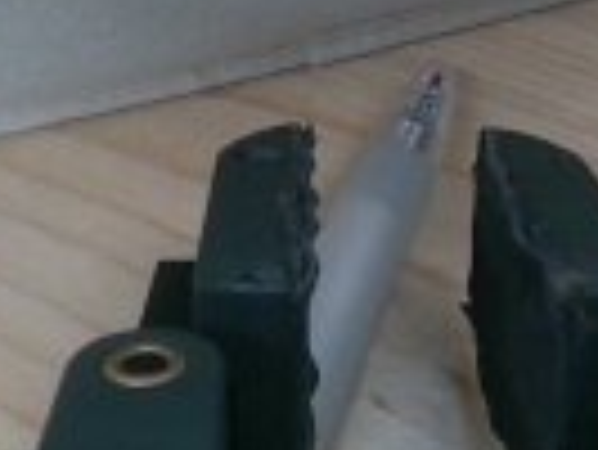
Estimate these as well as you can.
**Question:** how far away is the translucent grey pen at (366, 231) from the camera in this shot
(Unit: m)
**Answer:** 0.109 metres

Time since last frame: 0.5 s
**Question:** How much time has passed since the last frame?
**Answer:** 0.5 seconds

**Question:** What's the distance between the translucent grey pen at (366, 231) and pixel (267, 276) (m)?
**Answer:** 0.035 metres

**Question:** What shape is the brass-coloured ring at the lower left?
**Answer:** It is a round ring with a dark hole in the middle, looking oval from this angle.

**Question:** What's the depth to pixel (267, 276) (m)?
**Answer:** 0.075 metres

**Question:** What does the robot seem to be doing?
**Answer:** It seems to be lining up its open jaws to grasp a pen.

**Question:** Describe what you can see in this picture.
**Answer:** Two dark gripper jaws reach in from the bottom and right, with a translucent grey pen between them. The pen rests on a pale wooden surface with visible grain. A light grey, textured surface runs across the top left.

